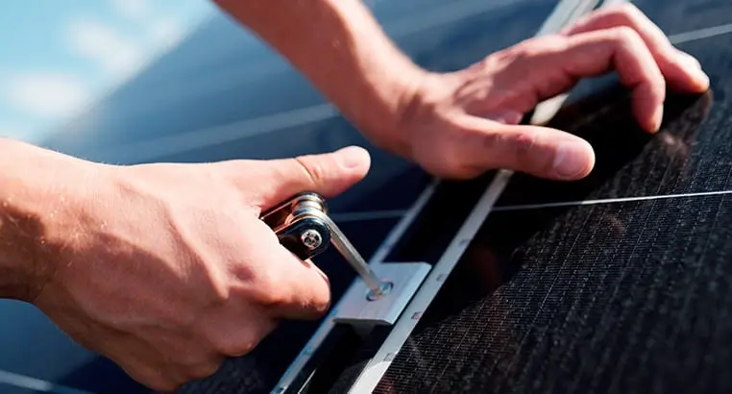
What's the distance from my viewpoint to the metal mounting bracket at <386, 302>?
21.4 in.
